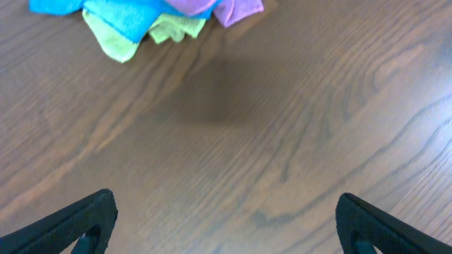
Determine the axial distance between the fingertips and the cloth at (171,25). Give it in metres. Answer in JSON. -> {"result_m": 0.249}
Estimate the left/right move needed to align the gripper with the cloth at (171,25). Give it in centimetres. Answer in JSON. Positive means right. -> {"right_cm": -6.9}
